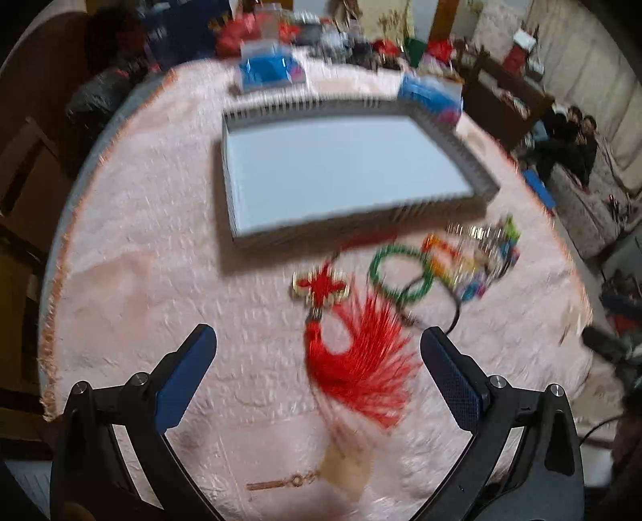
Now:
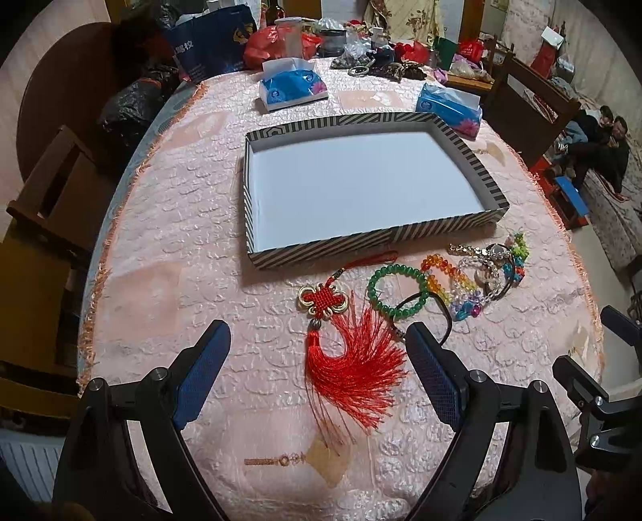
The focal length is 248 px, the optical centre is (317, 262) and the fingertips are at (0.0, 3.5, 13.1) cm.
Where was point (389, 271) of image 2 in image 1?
[390, 252]
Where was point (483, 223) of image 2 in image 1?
[477, 204]
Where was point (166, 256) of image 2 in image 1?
[132, 247]
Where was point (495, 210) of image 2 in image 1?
[486, 192]
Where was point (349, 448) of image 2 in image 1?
[369, 453]
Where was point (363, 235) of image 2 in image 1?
[359, 214]
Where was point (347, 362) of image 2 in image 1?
[355, 357]
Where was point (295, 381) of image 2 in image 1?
[297, 385]
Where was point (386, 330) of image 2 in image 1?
[395, 318]
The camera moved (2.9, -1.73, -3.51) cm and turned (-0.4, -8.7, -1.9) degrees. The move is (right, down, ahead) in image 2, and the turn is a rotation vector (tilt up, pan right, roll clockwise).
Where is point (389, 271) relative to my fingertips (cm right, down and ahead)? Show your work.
Same point in image 1: (390, 252)
Lens distortion: small
Without the rotation = (390, 252) rotated by (0.4, 8.7, 1.9) degrees = (434, 253)
Disparity in x = 434 - 389 = 45 px
Pixels from centre = 434 - 317 = 117 px
Depth = (focal length * move right - pixels from centre * move ahead) / disparity = (248 * 2.9 - 117 * (-3.51)) / 45 = (719.2 - (-410.67)) / 45 = 1129.87 / 45 = 25.1 cm
Right of the camera ≈ 7.6 cm
Down from the camera ≈ 0.9 cm
From the fingertips = (right, down, depth) - fingertips = (7.6, 0.9, 25.1) - (0.0, 3.5, 13.1) = (7.6, -2.6, 12.0) cm
Would closing now pinch that exact spot? no
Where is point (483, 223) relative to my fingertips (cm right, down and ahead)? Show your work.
Same point in image 1: (477, 204)
Lens distortion: noticeable, but triangulation still works here
Without the rotation = (477, 204) rotated by (0.4, 8.7, 1.9) degrees = (539, 202)
Disparity in x = 539 - 483 = 56 px
Pixels from centre = 539 - 317 = 222 px
Depth = (focal length * move right - pixels from centre * move ahead) / disparity = (248 * 2.9 - 222 * (-3.51)) / 56 = (719.2 - (-779.22)) / 56 = 1498.42 / 56 = 26.8 cm
Right of the camera ≈ 21.7 cm
Down from the camera ≈ -5.2 cm
From the fingertips = (right, down, depth) - fingertips = (21.7, -5.2, 26.8) - (0.0, 3.5, 13.1) = (21.7, -8.7, 13.7) cm
Would closing now pinch that exact spot? no
